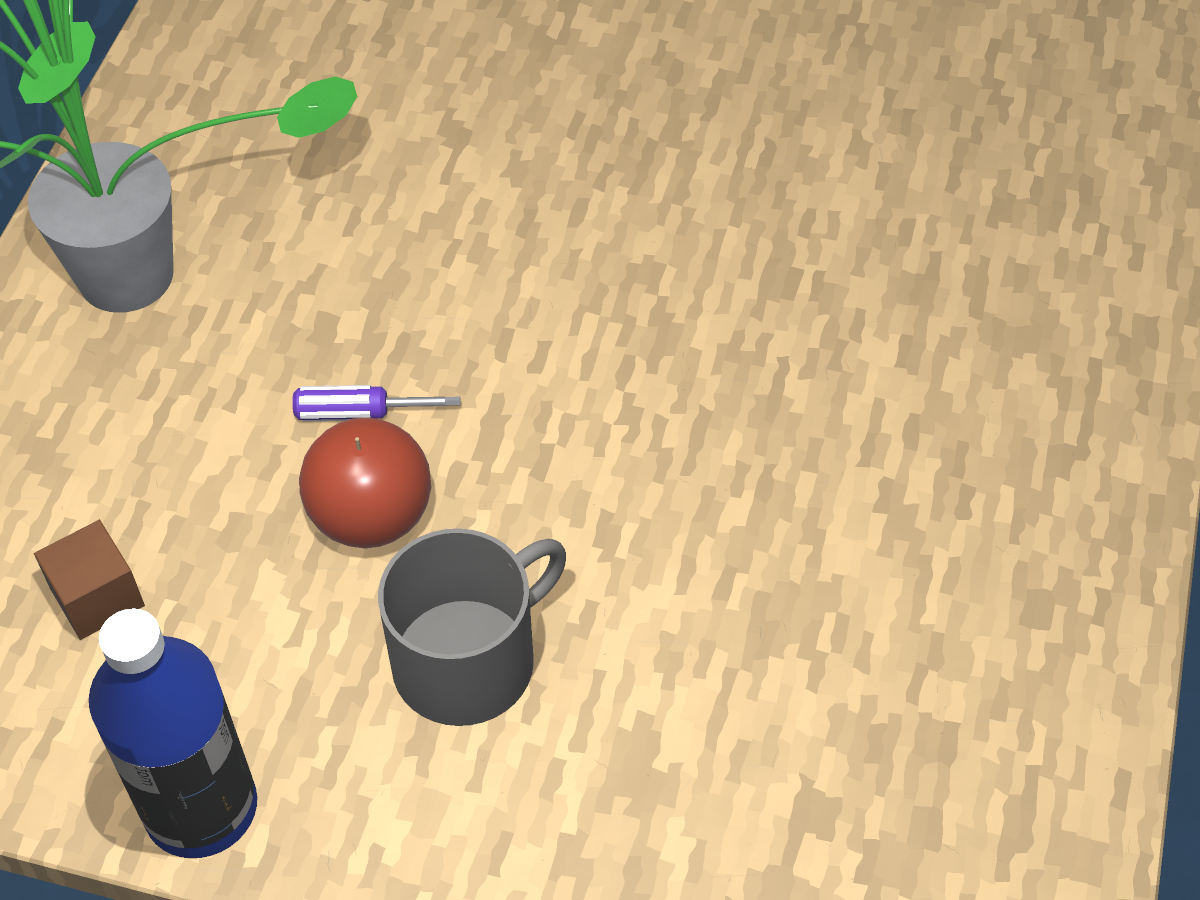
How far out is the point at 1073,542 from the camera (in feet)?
4.027

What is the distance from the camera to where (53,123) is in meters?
2.315

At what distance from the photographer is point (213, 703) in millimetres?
1008

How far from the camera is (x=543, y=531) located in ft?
4.048

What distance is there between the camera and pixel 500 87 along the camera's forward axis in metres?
1.459

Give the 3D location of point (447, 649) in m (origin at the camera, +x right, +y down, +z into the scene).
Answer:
(-0.093, 0.122, 1.181)

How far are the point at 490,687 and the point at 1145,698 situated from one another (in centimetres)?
39.4

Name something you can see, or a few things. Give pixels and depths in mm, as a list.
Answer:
- mug (460, 615): 1194 mm
- screwdriver (354, 402): 1267 mm

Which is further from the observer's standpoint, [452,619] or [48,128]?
[48,128]

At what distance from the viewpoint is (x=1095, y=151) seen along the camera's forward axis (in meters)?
1.420

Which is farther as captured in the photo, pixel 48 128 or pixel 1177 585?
pixel 48 128

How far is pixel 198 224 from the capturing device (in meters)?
1.383

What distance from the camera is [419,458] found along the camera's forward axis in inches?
47.12

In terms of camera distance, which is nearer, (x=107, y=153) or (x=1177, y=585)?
(x=1177, y=585)

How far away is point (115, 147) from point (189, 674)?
18.28 inches

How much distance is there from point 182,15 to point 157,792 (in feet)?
2.322

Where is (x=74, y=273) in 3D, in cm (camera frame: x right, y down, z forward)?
(-35.3, -11.9, 130.0)

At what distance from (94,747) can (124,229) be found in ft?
1.125
